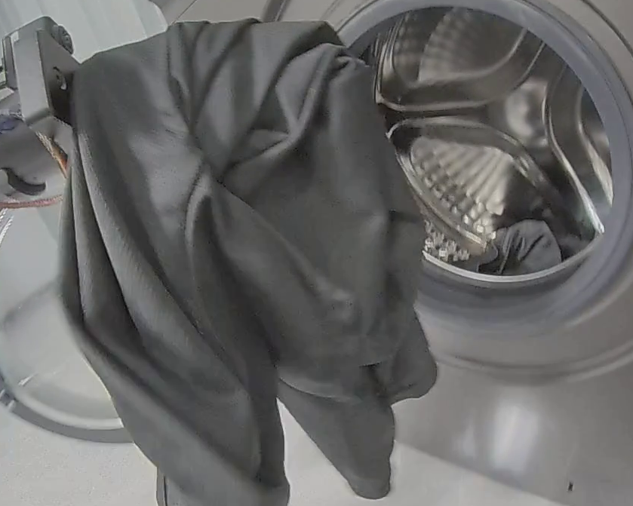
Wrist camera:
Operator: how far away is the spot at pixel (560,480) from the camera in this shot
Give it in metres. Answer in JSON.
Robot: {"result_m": 0.390}
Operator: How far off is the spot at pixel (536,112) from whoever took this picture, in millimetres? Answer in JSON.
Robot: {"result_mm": 506}
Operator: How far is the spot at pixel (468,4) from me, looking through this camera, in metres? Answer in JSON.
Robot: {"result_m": 0.257}
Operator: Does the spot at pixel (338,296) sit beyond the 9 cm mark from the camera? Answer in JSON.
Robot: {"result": true}
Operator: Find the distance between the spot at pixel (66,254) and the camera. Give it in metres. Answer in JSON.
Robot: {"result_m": 0.166}
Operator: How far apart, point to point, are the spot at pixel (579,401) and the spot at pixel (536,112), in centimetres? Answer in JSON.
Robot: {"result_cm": 38.7}
